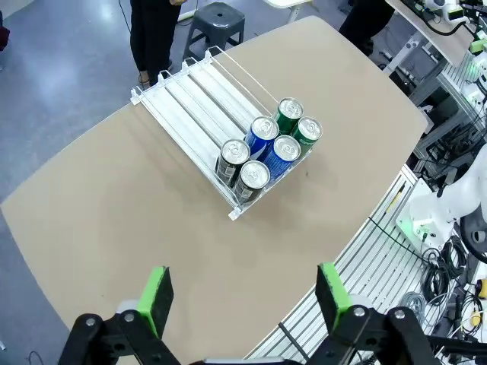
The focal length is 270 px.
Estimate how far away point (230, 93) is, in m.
0.66
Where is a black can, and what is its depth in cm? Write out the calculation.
Pixel: (236, 151)
Edges: (220, 154), (241, 167)
Apparent size = √((241 − 220)² + (167 − 154)²) = 25 px
Real size ≈ 4.2 cm
Distance from the camera = focal length × real size ÷ apparent size = 270 × 4.2 ÷ 25 = 45.4 cm
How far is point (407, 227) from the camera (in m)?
0.79
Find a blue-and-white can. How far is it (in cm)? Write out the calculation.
Pixel: (264, 128)
Edges: (249, 129), (268, 144)
Apparent size = √((268 − 249)² + (144 − 129)²) = 24 px
Real size ≈ 4.4 cm
Distance from the camera = focal length × real size ÷ apparent size = 270 × 4.4 ÷ 24 = 49.5 cm
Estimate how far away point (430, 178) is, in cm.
181.1
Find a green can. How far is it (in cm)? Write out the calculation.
Pixel: (307, 132)
Edges: (295, 127), (313, 144)
Apparent size = √((313 − 295)² + (144 − 127)²) = 25 px
Real size ≈ 4.8 cm
Distance from the camera = focal length × real size ÷ apparent size = 270 × 4.8 ÷ 25 = 51.8 cm
